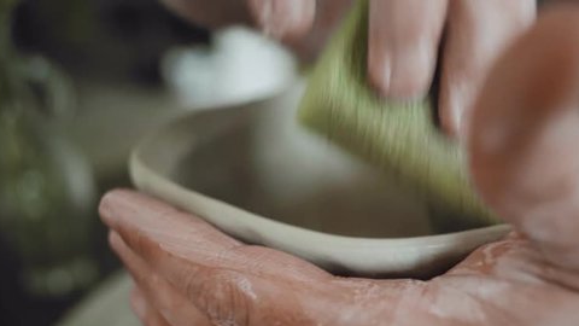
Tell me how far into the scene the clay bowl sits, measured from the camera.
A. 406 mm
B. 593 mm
A.

